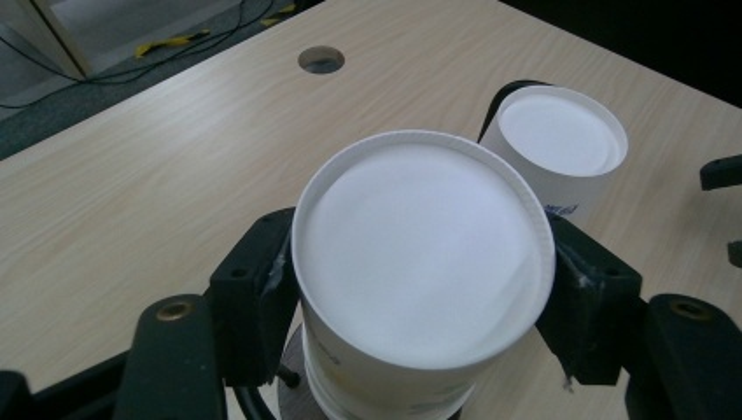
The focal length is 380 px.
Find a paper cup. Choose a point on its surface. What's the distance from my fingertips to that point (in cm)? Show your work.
Where the fingertips would meet: at (403, 235), depth ≈ 11.4 cm
Paper cup: at (424, 242), depth ≈ 8.2 cm
Forward = object depth − fingertip depth = 8.2 − 11.4 = -3.2 cm
Right of the fingertips ≈ 0.2 cm
Down from the fingertips ≈ -0.1 cm
Straight-line distance = √(forward² + right² + down²) = √((-3.2)² + 0.2² + (-0.1)²) = 3.2 cm
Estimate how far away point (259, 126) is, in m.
0.344
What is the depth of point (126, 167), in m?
0.312
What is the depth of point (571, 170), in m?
0.145
